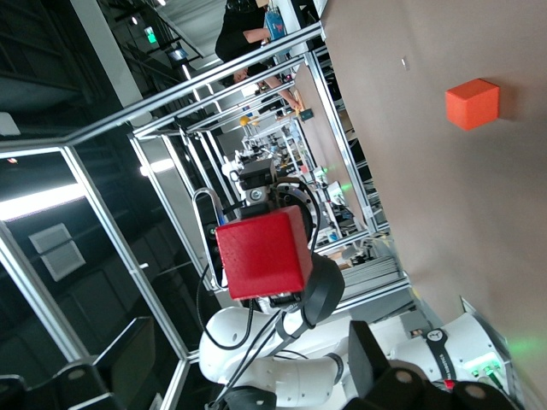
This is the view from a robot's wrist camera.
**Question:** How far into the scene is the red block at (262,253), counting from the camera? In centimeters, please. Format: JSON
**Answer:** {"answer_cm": 23.9}

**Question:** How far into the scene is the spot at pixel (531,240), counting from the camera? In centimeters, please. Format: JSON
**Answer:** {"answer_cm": 50.8}

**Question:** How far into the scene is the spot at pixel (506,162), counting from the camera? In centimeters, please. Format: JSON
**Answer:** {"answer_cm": 49.4}

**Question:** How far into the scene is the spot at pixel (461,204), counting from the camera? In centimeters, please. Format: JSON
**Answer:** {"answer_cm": 69.6}

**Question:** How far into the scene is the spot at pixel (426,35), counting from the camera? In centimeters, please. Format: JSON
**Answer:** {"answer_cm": 57.2}

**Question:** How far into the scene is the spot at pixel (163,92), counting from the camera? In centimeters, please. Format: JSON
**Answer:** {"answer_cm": 136.8}

